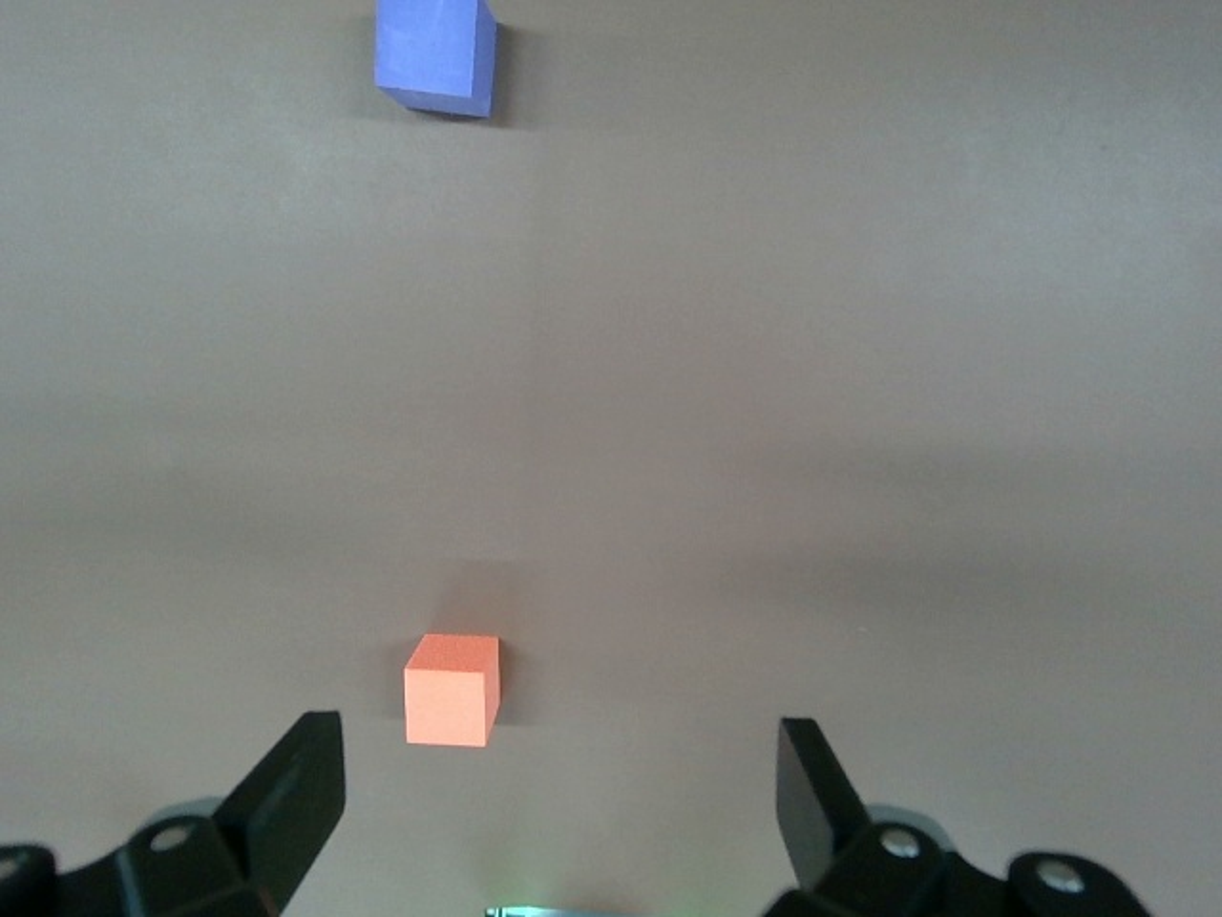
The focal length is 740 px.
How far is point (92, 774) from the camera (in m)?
0.643
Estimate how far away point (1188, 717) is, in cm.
60.9
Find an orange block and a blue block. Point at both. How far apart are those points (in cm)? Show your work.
Orange block: at (451, 673), depth ≈ 55.2 cm
Blue block: at (434, 52), depth ≈ 44.0 cm
Offset in the image plane ≈ 40.4 cm
Depth offset = 55.2 - 44.0 = 11.2 cm
Total distance = √(offset in the image plane² + depth offset²) = √(40.4² + 11.2²) = 41.9 cm
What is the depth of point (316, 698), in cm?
62.1
